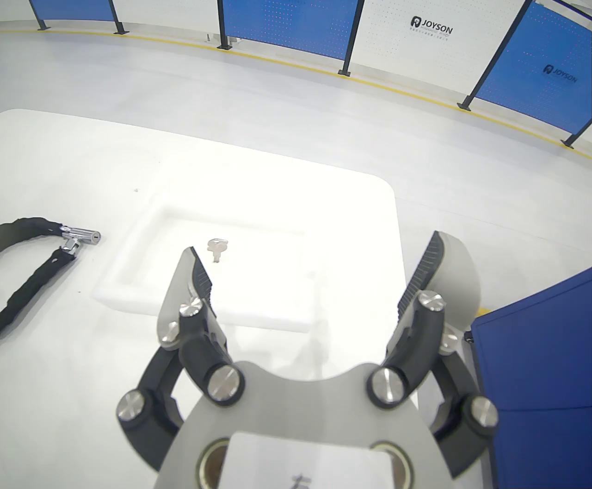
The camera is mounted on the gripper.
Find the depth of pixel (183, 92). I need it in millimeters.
about 1912mm
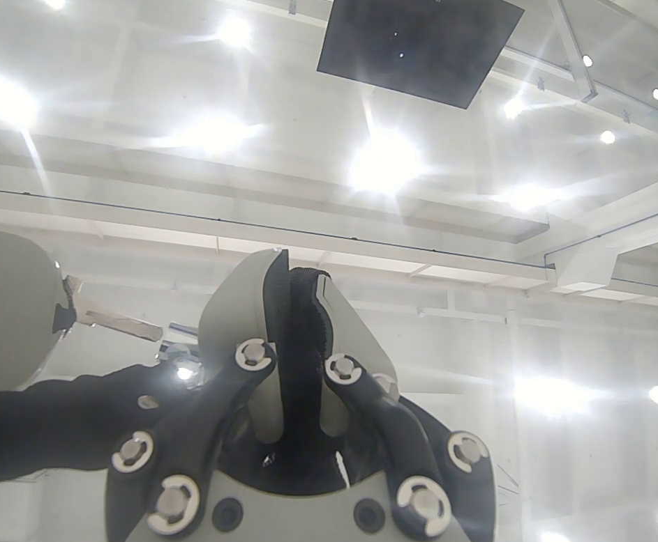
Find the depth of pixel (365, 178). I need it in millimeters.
about 5048mm
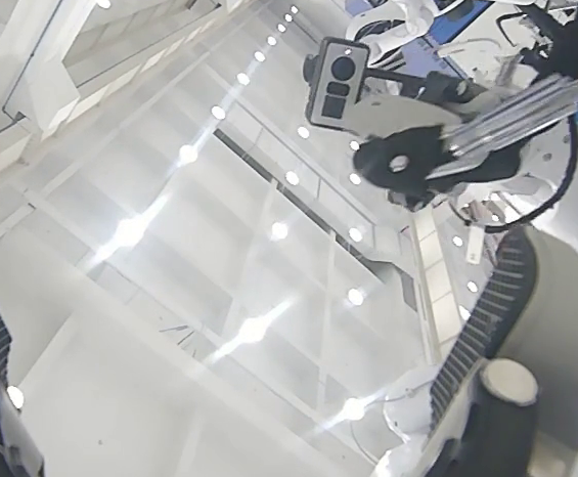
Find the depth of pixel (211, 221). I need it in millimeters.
about 6154mm
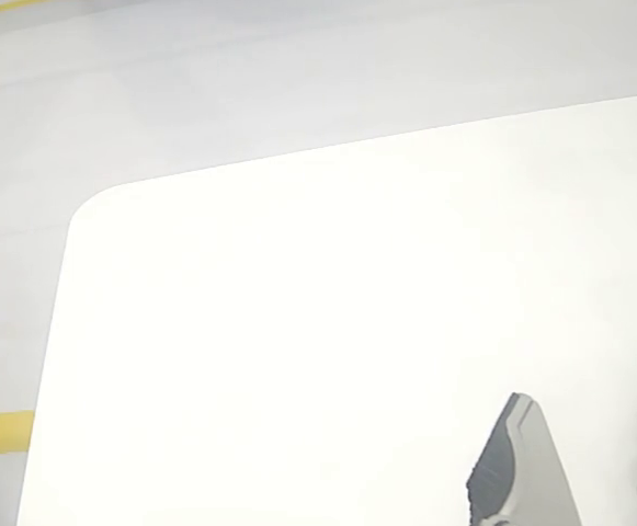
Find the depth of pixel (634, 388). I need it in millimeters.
about 335mm
